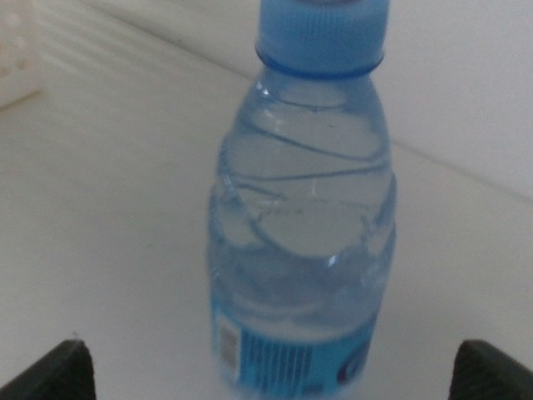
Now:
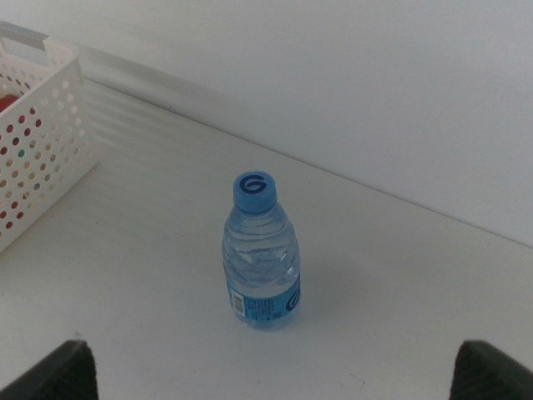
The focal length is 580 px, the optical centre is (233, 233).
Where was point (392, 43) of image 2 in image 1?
out of view
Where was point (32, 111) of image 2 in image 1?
out of view
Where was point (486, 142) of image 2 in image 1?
out of view
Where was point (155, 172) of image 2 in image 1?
[128, 115]
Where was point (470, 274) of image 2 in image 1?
out of view
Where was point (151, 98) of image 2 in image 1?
[150, 23]
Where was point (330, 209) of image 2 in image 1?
[424, 208]
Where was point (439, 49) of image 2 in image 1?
out of view
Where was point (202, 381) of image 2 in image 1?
out of view
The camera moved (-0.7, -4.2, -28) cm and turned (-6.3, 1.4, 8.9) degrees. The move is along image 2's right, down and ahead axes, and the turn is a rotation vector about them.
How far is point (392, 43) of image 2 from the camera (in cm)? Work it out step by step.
Match in image 1: out of view, so can't triangulate
Estimated depth: about 49.4 cm
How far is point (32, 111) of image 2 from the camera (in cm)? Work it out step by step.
Match in image 1: out of view, so can't triangulate
Estimated depth: about 55.1 cm
